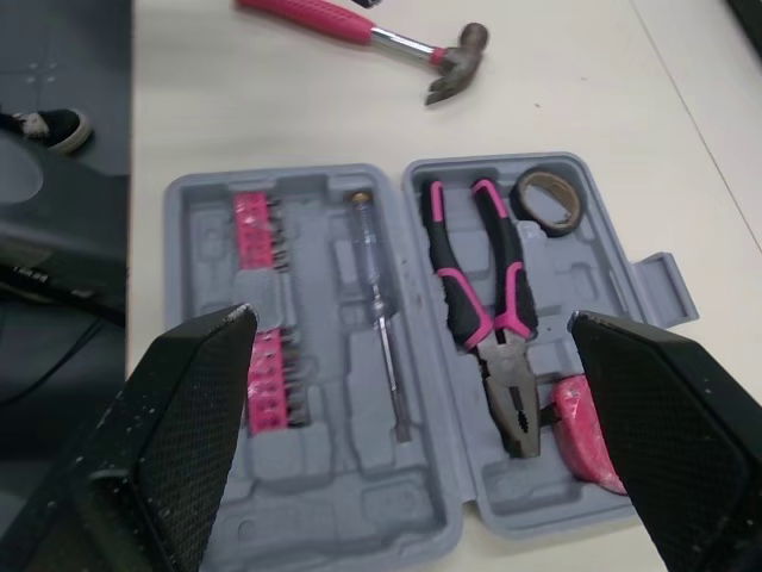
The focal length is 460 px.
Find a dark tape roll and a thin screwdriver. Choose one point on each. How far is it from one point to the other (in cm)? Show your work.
Dark tape roll: at (551, 184), depth ≈ 28.7 cm
Thin screwdriver: at (363, 229), depth ≈ 25.5 cm
Gap in the image plane ≈ 12.1 cm
Depth gap = 28.7 - 25.5 = 3.2 cm
Distance = √(gap in the image plane² + depth gap²) = √(12.1² + 3.2²) = 12.5 cm
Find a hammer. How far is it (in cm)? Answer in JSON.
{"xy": [456, 64], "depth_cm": 31.4}
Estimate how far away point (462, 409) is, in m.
0.222
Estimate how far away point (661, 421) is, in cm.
7.0
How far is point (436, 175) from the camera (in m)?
0.274
